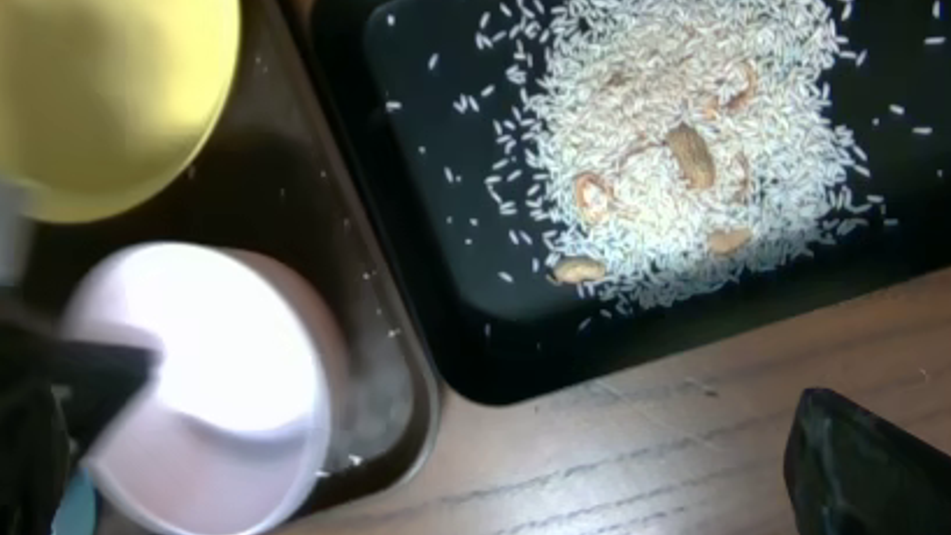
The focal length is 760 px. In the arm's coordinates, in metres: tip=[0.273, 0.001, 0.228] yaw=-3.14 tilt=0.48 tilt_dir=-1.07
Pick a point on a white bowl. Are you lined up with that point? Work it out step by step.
White bowl: pixel (208, 454)
Spot straight below the gripper: (553, 254)
Error right in the image ≈ -0.147 m
Error up in the image ≈ -0.091 m
Image right, in the arm's axes = (cos(yaw), sin(yaw)) = (cos(-3.14), sin(-3.14)) = (-1.000, -0.002)
Image up, in the arm's axes = (-sin(yaw), cos(yaw)) = (0.002, -1.000)
Move = error right × image right + error up × image up = -0.147 × (-1.000, -0.002) + (-0.091) × (0.002, -1.000) = (0.147, 0.091) m
New position = tip + move = (0.273, 0.001) + (0.147, 0.091) = (0.420, 0.092) m
Length of the move = √(0.147² + 0.091²) = 0.173 m
Lined up (within 0.02 m)? 0.173 ≥ 0.02, so no
